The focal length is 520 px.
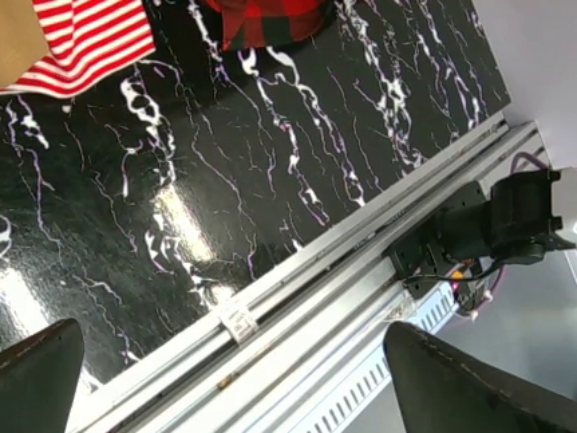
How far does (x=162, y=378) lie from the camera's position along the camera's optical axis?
0.398m

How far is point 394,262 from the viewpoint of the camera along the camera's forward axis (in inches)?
22.99

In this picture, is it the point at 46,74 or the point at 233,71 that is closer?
the point at 46,74

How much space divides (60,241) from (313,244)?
0.804 feet

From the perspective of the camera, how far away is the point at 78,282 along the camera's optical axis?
1.219 ft

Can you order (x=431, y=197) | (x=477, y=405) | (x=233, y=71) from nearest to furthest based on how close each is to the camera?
(x=477, y=405)
(x=233, y=71)
(x=431, y=197)

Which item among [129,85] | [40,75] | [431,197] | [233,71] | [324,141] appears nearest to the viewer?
[40,75]

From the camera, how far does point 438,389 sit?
0.112 meters

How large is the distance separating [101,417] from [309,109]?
35.7 centimetres

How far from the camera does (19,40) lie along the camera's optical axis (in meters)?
0.338

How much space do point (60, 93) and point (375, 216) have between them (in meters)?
0.348

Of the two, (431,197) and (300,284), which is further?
(431,197)

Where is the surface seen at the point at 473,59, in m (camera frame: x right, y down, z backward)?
(0.256, -0.217, -0.768)

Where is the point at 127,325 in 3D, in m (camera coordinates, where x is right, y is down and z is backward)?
(-0.124, 0.084, -0.389)

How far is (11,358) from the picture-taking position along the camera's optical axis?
0.327ft

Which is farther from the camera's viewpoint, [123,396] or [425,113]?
[425,113]

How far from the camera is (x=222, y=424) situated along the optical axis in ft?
1.382

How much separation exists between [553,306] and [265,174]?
52.4cm

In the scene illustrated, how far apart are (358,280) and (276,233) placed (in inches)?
4.44

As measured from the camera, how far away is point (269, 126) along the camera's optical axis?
1.691ft

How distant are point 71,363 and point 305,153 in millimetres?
426

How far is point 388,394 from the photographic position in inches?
21.43

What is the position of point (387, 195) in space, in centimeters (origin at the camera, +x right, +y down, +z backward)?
(11.1, -2.3, -60.5)
